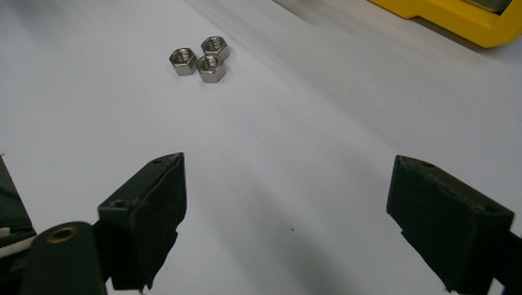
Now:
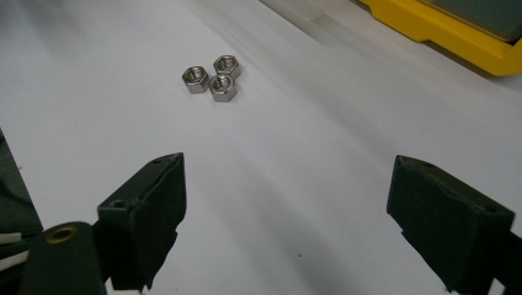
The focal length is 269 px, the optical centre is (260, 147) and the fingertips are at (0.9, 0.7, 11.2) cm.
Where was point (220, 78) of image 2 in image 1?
[208, 58]
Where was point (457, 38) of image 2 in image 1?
[445, 12]
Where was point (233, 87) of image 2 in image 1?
[221, 68]
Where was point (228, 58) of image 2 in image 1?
[215, 39]
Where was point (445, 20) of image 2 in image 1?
out of view
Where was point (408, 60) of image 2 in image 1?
[397, 37]
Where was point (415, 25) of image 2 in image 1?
[403, 1]
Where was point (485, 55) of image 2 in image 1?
[474, 27]
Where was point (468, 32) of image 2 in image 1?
[456, 5]
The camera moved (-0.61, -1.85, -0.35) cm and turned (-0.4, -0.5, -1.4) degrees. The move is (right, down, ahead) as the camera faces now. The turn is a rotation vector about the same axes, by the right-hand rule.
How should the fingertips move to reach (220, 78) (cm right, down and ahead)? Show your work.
Same point in image 1: (208, 58)
Lens distortion: small
Corrected for the turn = (208, 58) rotated by (0.4, 0.5, 1.4) degrees = (213, 55)
Shift in y = 55 - 78 = -23 px
Pixels from centre = 55 - 147 = -92 px
Depth = (focal length * move down - pixels from centre * move ahead) / shift = (269 * (-1.85) - (-92) * (-0.35)) / (-23) = (-497.65 - 32.2) / (-23) = -529.85 / (-23) = 23.0 cm
Right of the camera = (x - centre x) * depth / focal length = (220 - 260) * 23.0 / 269 = -3.4 cm
Down from the camera = (y - centre y) * depth / focal length = (78 - 147) * 23.0 / 269 = -5.9 cm
From the fingertips = (right, down, depth) - fingertips = (-3.4, -5.9, 23.0) - (0.9, 0.7, 11.2) = (-4.3, -6.6, 11.8) cm
Between the fingers? no
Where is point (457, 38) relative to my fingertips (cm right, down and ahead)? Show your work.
Same point in image 1: (445, 12)
Lens distortion: small
Corrected for the turn = (445, 12) rotated by (0.4, 0.5, 1.4) degrees = (452, 13)
Shift in y = 13 - 38 = -25 px
Pixels from centre = 13 - 147 = -134 px
Depth = (focal length * move down - pixels from centre * move ahead) / shift = (269 * (-1.85) - (-134) * (-0.35)) / (-25) = (-497.65 - 46.9) / (-25) = -544.55 / (-25) = 21.8 cm
Right of the camera ~ 16.2 cm
Down from the camera ~ -8.9 cm
From the fingertips = (right, down, depth) - fingertips = (16.2, -8.9, 21.8) - (0.9, 0.7, 11.2) = (15.3, -9.6, 10.6) cm
Between the fingers? no
